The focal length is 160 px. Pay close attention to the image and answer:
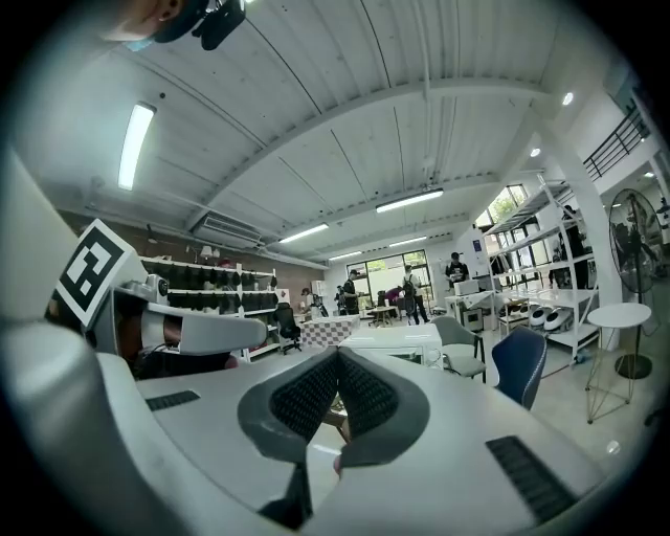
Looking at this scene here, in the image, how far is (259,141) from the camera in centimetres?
143.0

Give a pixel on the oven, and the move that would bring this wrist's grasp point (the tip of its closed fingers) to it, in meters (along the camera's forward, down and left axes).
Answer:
(398, 340), offset (0.478, 0.240, -0.251)

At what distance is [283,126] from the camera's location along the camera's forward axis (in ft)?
4.321

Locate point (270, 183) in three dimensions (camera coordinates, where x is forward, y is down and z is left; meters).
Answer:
(2.191, -1.332, 1.057)

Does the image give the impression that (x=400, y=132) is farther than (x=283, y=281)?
No

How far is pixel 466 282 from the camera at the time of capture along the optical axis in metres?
2.598

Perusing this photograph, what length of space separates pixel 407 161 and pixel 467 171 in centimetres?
129.9

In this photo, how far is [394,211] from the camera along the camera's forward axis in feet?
11.802

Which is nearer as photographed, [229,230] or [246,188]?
[246,188]

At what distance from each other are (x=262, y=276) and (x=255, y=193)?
2.099 meters

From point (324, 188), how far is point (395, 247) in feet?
10.772

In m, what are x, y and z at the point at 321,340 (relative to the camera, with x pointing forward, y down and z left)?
(2.239, 1.085, 0.242)

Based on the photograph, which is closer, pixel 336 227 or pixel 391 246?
pixel 336 227

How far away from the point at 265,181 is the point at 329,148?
42.97 inches

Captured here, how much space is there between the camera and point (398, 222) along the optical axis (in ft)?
13.760

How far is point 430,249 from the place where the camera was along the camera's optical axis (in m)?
4.771

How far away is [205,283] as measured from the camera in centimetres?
229.4

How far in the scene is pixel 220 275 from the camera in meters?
2.523
